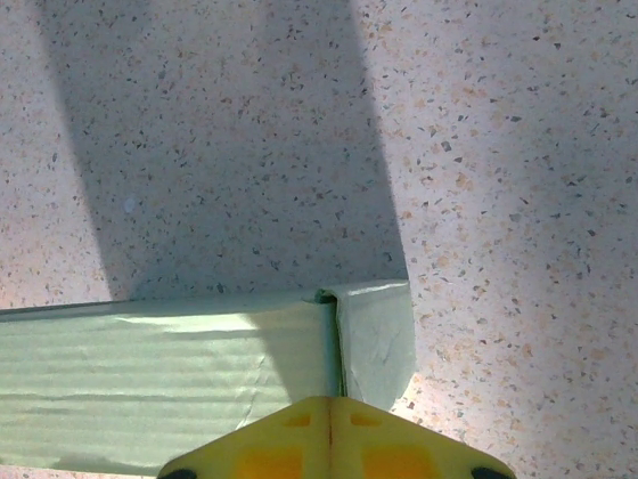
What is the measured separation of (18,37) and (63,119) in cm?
6.7

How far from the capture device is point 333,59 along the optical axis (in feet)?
0.68

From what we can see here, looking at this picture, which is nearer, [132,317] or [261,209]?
[132,317]

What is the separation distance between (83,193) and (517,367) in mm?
240

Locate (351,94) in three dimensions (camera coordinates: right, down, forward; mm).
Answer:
(15, -65, 202)

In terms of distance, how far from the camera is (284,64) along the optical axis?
0.705 feet

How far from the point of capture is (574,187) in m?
0.17

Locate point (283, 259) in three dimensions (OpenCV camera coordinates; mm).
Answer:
(-17, 9, 209)

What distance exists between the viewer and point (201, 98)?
230 millimetres

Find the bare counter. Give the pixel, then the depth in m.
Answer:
(529, 147), 0.175 m

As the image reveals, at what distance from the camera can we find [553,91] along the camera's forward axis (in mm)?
173

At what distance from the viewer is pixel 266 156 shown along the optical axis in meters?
0.21

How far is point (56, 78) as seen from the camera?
0.877 feet

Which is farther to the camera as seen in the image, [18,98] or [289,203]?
[18,98]

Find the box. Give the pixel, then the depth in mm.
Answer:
[131,376], 109 mm

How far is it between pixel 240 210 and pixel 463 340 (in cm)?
11.8

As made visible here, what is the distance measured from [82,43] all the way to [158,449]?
246 mm

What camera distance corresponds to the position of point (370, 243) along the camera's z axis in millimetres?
195

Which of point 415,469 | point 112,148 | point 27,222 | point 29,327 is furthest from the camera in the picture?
point 27,222
